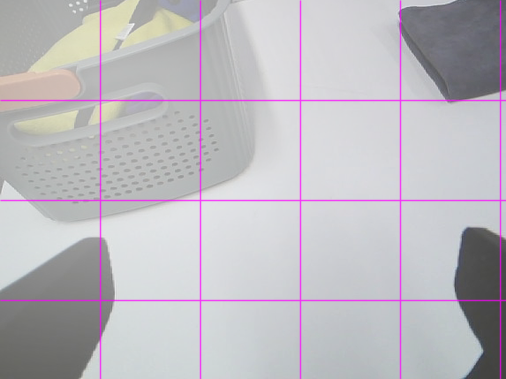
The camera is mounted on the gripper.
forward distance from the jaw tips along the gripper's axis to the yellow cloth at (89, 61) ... 196 mm.
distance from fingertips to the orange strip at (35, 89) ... 247 mm.
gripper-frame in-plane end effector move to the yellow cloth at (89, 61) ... 125 mm left, 22 mm up.
